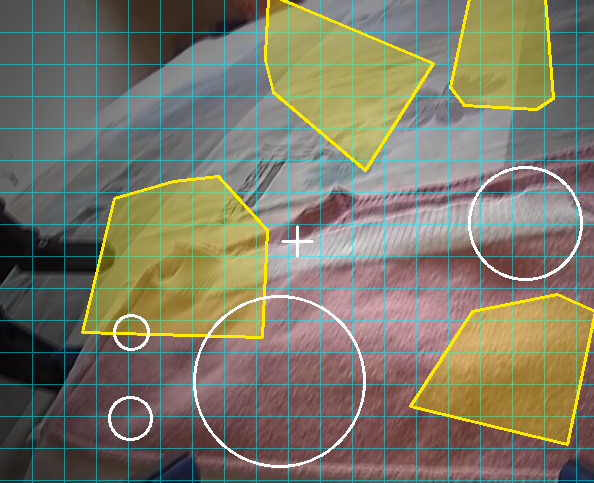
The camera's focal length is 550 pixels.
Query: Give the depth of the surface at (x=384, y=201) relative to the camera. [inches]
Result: Around 14.0 inches
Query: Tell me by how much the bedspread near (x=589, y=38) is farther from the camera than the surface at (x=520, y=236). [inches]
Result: Around 8.6 inches
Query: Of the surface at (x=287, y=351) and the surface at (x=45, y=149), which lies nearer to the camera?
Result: The surface at (x=287, y=351)
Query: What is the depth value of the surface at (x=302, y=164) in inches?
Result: Around 19.6 inches
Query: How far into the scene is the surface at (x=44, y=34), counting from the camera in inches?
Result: Around 82.7 inches
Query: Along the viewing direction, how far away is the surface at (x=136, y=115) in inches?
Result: Around 45.5 inches
